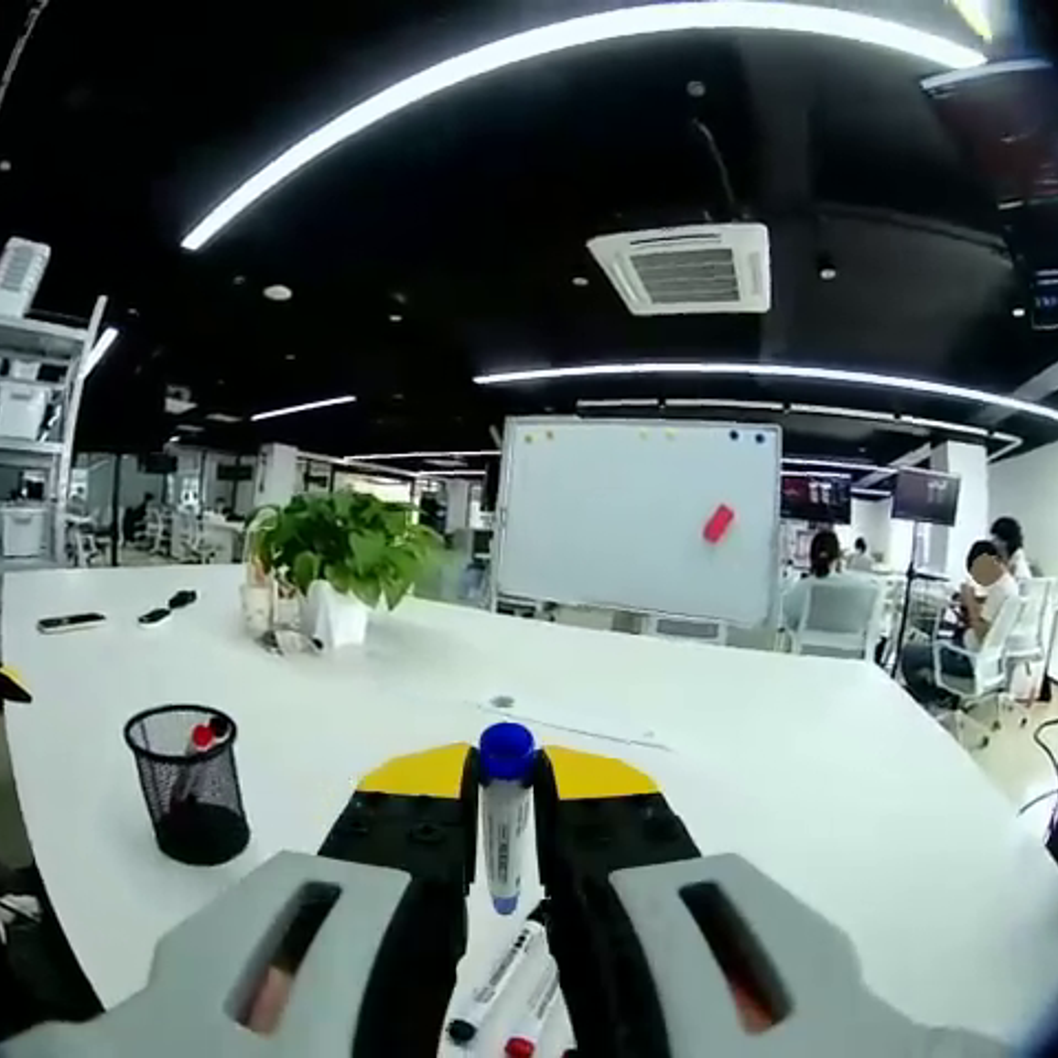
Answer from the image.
width (the whiteboard) = 57.9 centimeters
the monitor at pixel (814, 497) compared to the pen holder, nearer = the pen holder
